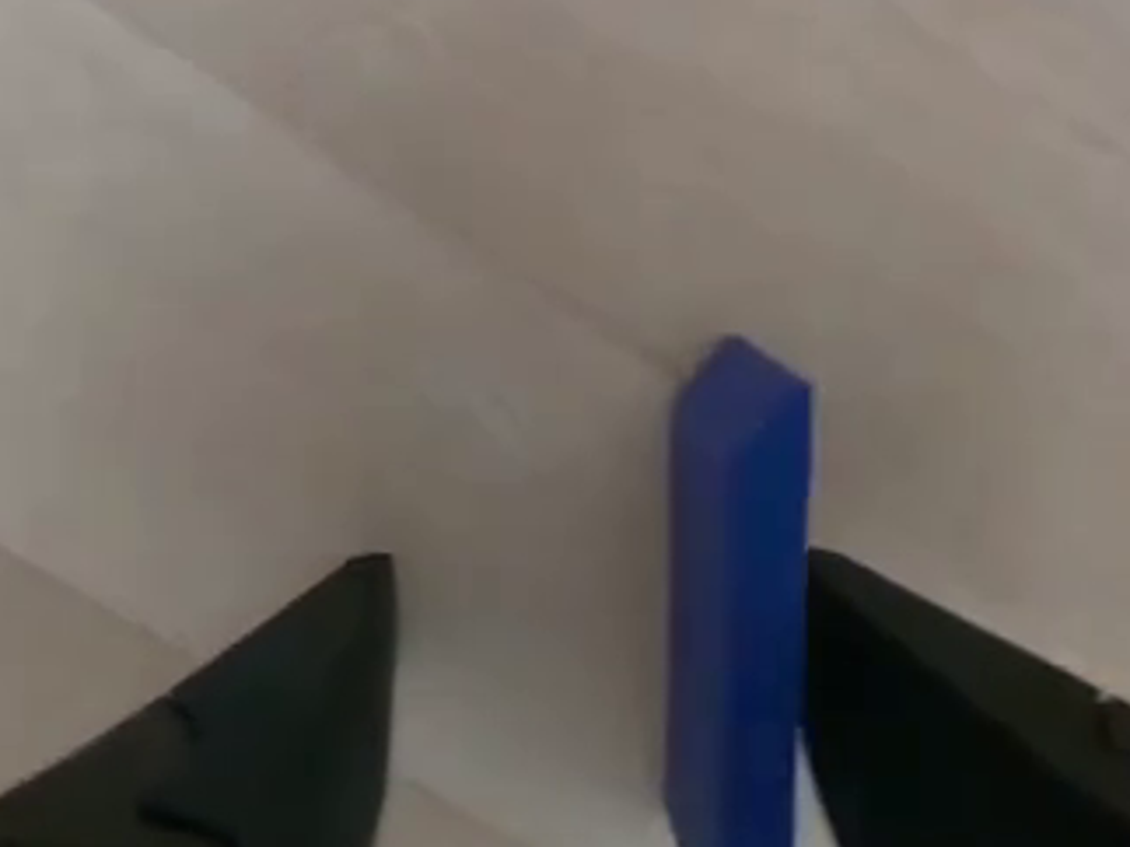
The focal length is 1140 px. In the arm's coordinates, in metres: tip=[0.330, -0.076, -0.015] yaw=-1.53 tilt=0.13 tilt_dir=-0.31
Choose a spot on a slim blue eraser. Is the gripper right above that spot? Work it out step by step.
Slim blue eraser: at (736, 628)
Where the gripper would land: (591, 596)
Error right in the picture ≈ 0.009 m
Error up in the picture ≈ 0.005 m (measured parallel to the ground, though from here the point appears below the landing spot)
Picture right, in the arm's axes = (cos(yaw), sin(yaw)) = (cos(-1.53), sin(-1.53)) = (0.041, -0.999)
Picture up, in the arm's axes = (-sin(yaw), cos(yaw)) = (0.999, 0.041)
Move = error right × picture right + error up × picture up = 0.009 × (0.041, -0.999) + 0.005 × (0.999, 0.041) = (0.005, -0.009) m
Goal = tip + move = (0.330, -0.076) + (0.005, -0.009) = (0.335, -0.085) m
Length of the move = √(0.005² + (-0.009)²) = 0.010 m
Lined up (within 0.02 m)? 0.010 < 0.02, so yes
